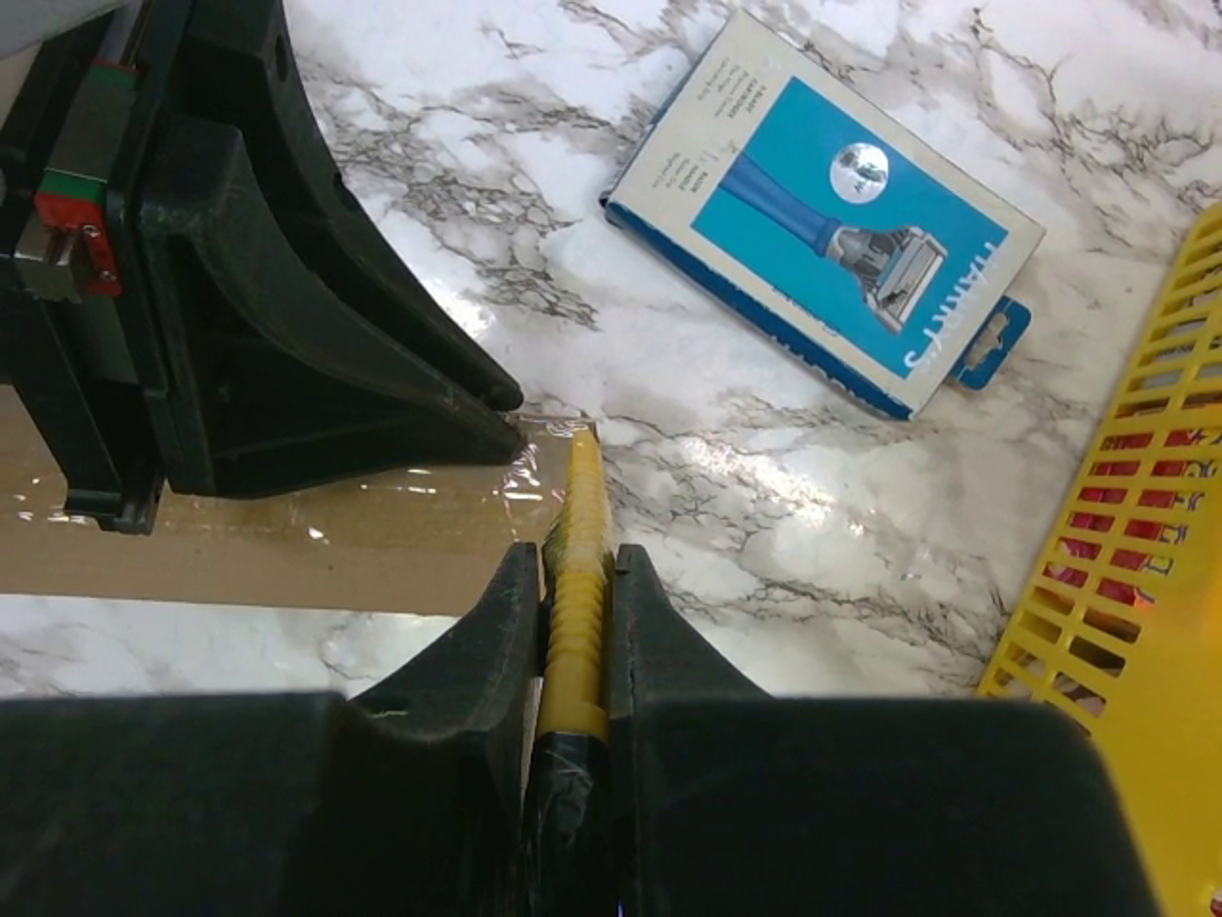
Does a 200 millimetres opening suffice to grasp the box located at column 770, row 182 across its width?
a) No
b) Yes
b)
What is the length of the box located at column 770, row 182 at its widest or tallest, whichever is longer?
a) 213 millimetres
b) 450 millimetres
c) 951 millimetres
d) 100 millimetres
a)
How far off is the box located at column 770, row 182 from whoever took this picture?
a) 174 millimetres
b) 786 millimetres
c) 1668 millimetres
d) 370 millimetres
d)
